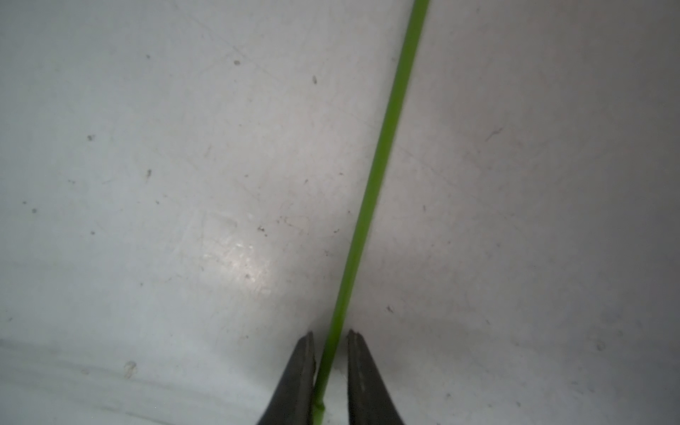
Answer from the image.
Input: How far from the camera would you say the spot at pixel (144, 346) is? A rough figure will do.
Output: It's about 10 centimetres away.
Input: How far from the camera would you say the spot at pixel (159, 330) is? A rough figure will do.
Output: It's about 10 centimetres away.
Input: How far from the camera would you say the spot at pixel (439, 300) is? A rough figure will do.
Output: It's about 9 centimetres away.
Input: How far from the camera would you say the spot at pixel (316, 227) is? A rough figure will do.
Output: It's about 9 centimetres away.
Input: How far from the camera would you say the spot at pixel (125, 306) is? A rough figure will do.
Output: It's about 9 centimetres away.
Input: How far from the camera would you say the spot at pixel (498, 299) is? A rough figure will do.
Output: It's about 9 centimetres away.
